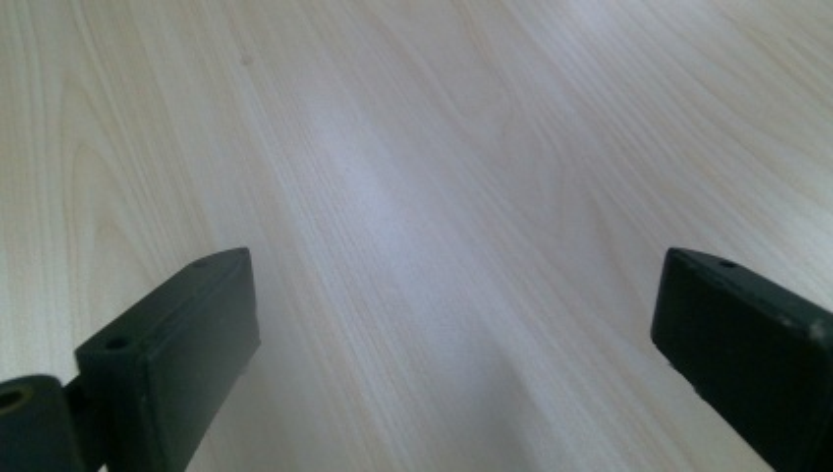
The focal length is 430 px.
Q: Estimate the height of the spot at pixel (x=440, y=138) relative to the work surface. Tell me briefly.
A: Its height is 0 millimetres.
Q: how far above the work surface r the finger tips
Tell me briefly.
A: The drop is 56 millimetres.
